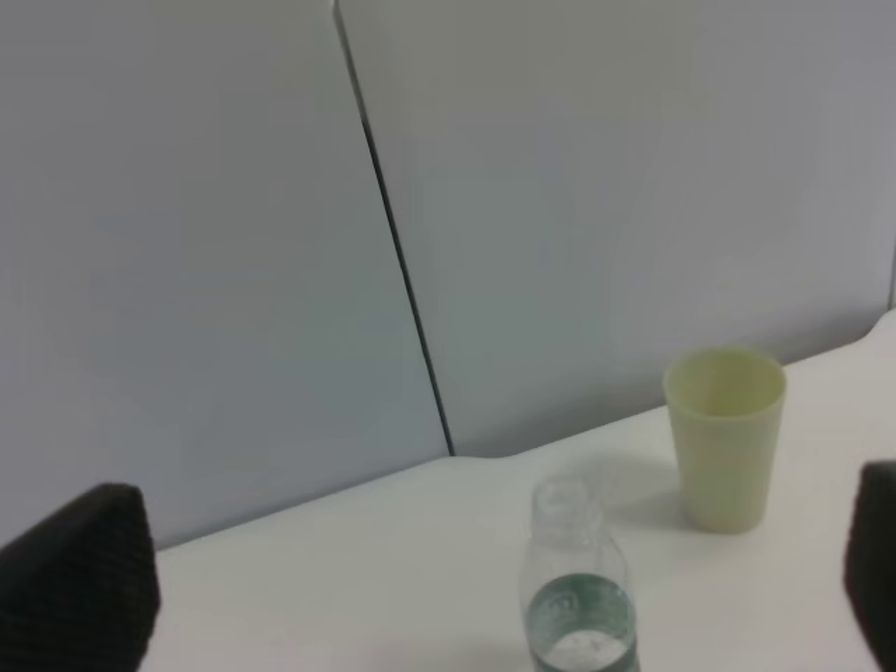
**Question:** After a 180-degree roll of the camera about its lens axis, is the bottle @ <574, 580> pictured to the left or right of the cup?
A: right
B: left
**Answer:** A

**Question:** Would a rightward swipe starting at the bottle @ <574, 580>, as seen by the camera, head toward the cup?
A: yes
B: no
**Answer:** A

